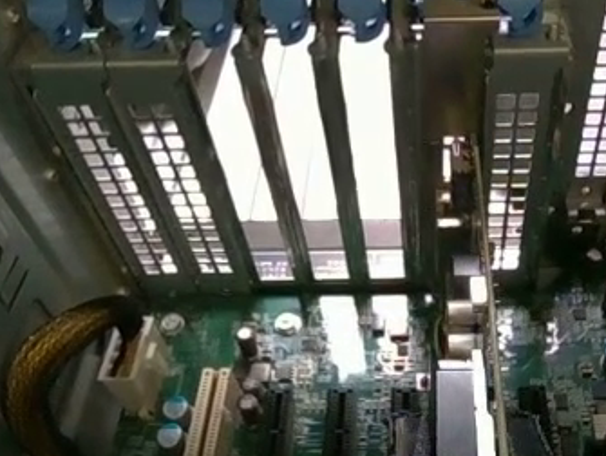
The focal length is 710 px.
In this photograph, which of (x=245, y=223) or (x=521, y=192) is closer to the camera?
(x=521, y=192)

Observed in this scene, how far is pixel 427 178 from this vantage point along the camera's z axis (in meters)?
0.216

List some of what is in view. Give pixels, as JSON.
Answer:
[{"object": "gpu", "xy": [463, 442]}]

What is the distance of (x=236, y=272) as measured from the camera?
0.266 m

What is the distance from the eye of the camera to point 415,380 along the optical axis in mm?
242

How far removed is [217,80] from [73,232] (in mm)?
163

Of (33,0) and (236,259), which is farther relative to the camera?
(236,259)

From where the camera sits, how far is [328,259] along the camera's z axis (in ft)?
0.895

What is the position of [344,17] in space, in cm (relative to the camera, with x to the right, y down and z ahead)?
(1.1, -5.6, 18.6)

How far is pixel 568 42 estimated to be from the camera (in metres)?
0.174

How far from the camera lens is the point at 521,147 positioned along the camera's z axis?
0.202 meters

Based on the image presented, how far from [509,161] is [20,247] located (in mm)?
142

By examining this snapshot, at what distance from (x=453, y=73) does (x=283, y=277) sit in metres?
0.114

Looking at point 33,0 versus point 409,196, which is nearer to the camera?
point 33,0

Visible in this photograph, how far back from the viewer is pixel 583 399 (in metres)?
0.228

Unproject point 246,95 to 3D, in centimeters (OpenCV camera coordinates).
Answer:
(-1.5, -3.7, 19.8)

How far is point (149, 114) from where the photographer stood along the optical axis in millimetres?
208
